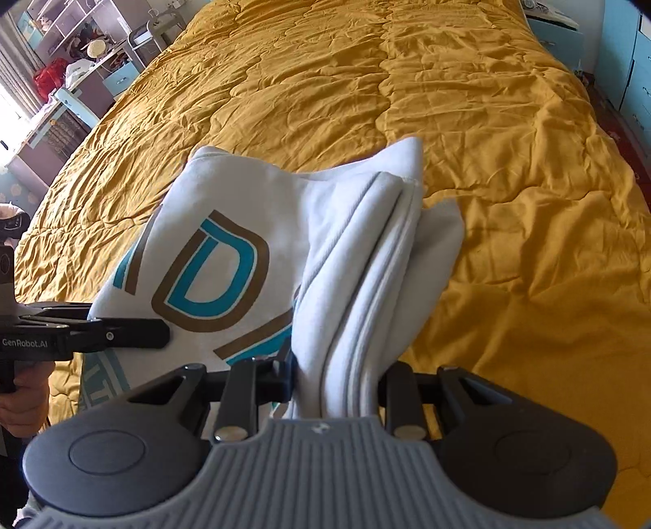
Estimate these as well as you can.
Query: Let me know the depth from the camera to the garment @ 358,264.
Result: approximately 3.9 inches
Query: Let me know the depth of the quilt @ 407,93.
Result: approximately 16.6 inches
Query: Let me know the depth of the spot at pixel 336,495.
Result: approximately 1.6 inches
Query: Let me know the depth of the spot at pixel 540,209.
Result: approximately 10.3 inches
